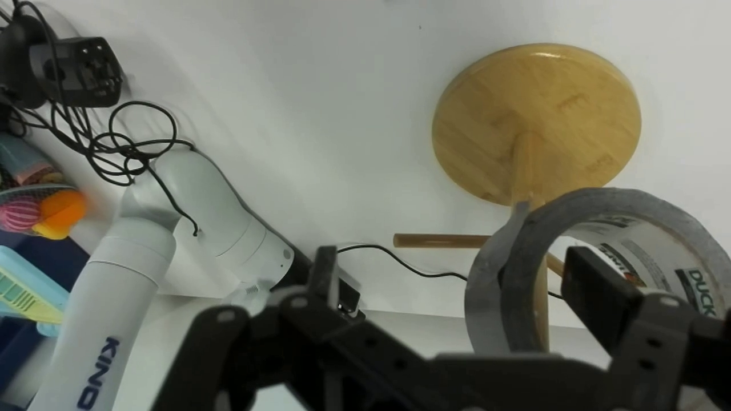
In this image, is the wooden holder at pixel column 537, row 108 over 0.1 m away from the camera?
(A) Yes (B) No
A
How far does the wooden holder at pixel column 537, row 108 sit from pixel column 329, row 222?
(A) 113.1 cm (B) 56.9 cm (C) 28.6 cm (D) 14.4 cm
C
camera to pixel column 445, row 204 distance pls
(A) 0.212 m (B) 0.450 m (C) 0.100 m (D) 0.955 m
B
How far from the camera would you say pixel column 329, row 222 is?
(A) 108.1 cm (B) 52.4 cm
B
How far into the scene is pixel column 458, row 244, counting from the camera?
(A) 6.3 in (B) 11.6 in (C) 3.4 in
B
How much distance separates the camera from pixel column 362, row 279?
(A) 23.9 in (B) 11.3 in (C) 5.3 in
A
